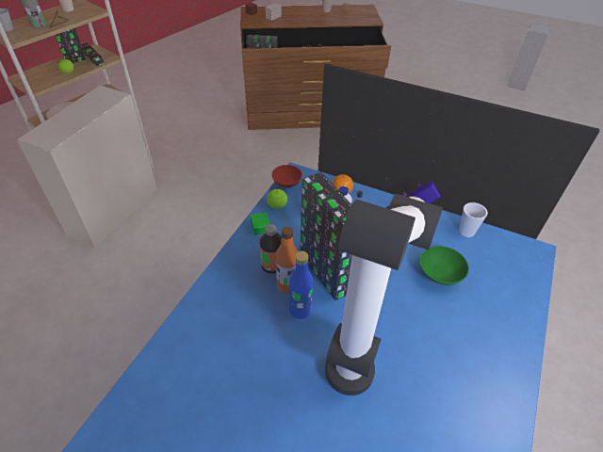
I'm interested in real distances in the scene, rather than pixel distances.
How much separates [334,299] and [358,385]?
0.266m

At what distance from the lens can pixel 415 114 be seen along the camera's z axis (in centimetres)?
171.0

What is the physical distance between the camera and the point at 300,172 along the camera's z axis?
1617mm

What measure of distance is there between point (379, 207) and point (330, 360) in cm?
45.2

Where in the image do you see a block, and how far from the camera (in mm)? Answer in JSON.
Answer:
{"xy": [259, 223], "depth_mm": 1444}

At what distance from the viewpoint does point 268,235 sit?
1.259 metres

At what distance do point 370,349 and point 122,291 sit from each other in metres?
1.689

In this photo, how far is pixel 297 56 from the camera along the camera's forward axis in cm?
265.9

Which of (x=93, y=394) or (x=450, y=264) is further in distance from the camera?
(x=93, y=394)

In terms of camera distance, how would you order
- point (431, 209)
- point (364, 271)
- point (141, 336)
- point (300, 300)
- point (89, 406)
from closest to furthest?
point (364, 271)
point (431, 209)
point (300, 300)
point (89, 406)
point (141, 336)

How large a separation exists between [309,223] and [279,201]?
273 millimetres

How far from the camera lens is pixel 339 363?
3.386ft

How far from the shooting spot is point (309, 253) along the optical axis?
4.357ft

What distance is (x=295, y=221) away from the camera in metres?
1.496

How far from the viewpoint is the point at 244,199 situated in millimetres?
2811

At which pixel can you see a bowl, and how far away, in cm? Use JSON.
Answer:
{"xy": [286, 175], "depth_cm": 164.4}

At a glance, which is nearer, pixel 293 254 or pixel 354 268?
pixel 354 268

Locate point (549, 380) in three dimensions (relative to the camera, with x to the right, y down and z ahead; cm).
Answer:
(109.9, 68.6, 204.7)

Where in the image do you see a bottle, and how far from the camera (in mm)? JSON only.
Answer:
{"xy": [301, 287], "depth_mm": 1142}

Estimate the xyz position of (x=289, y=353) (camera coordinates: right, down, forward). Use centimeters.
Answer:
(-3.0, 32.7, 117.3)
